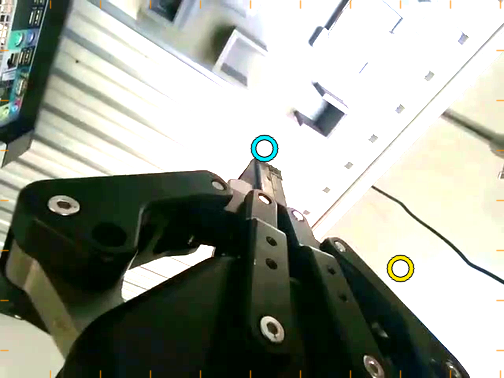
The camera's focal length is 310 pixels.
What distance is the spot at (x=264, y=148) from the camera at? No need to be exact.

347 mm

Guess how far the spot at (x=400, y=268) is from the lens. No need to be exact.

1584 mm

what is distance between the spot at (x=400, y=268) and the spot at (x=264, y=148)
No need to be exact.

1515 mm

